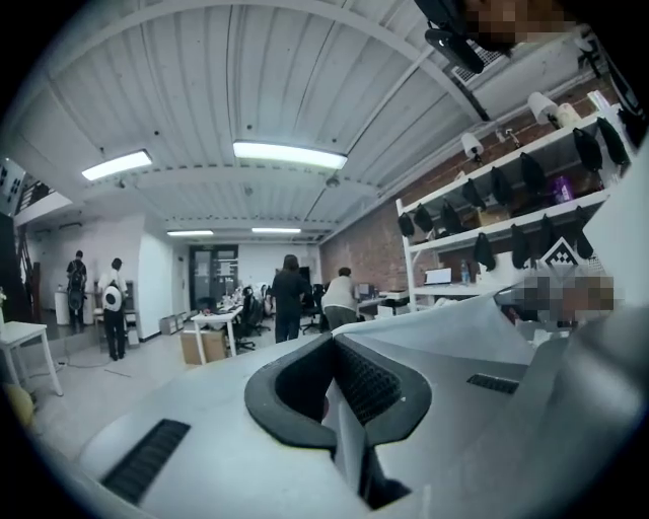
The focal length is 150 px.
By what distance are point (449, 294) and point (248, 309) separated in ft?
8.687

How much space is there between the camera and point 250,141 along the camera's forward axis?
115.7 centimetres

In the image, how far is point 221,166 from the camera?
1.768 metres

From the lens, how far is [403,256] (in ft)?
7.537

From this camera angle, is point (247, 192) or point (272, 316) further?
point (272, 316)

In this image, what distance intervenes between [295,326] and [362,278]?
1.845 meters

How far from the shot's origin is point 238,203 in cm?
285.2

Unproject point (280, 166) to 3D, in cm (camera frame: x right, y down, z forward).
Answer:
(-73.1, -137.8, 204.3)

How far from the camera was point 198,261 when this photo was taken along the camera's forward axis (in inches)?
160.55

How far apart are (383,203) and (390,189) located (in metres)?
0.380

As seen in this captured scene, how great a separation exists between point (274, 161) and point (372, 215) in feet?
6.721

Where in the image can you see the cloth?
(475, 330)

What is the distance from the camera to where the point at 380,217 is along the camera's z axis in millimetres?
2762

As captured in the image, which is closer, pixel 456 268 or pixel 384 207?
pixel 456 268

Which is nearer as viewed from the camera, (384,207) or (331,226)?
(384,207)

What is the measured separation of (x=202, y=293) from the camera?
13.207 ft

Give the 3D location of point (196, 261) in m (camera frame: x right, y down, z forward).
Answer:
(-4.301, 0.077, 4.063)

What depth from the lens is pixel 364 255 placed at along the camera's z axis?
3266 millimetres
